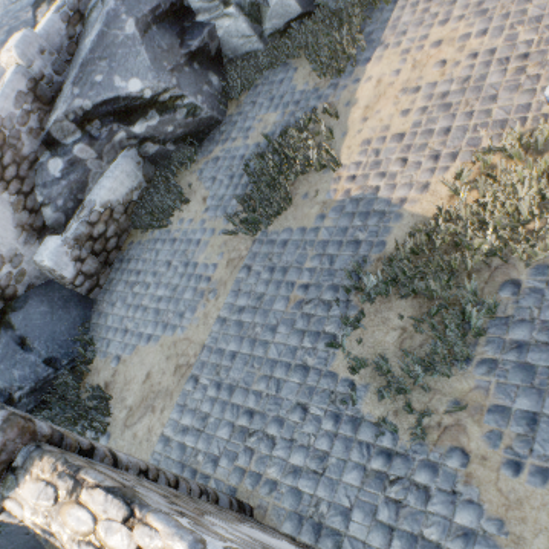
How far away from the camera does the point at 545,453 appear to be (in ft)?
14.1

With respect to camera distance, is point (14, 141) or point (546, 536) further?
point (14, 141)

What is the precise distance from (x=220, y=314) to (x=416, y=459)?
12.9 ft

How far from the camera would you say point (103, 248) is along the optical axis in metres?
10.2

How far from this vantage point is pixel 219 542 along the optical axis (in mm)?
2357

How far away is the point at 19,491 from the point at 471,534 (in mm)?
3843

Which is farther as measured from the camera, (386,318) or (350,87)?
(350,87)

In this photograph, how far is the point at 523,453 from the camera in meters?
4.39

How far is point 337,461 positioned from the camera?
209 inches

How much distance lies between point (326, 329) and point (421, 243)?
1.63 metres

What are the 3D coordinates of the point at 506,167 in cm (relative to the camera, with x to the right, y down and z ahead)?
(296, -129, 650)

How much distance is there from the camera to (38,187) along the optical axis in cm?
999

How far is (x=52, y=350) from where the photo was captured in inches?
351

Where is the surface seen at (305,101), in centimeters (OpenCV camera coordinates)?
(59, -314, 990)

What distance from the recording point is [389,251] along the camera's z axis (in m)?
6.70

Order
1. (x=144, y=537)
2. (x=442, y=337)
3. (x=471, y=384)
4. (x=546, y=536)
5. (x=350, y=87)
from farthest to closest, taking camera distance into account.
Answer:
(x=350, y=87) > (x=442, y=337) > (x=471, y=384) > (x=546, y=536) > (x=144, y=537)

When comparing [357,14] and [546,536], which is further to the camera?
[357,14]

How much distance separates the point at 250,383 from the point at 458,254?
3.14 m

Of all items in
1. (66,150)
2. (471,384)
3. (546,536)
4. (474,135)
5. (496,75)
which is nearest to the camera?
(546,536)

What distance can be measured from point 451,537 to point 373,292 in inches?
118

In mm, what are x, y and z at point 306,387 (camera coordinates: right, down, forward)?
(416, 1475, 6097)

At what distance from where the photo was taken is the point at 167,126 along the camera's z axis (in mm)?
10783

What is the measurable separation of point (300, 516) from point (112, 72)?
8960 millimetres
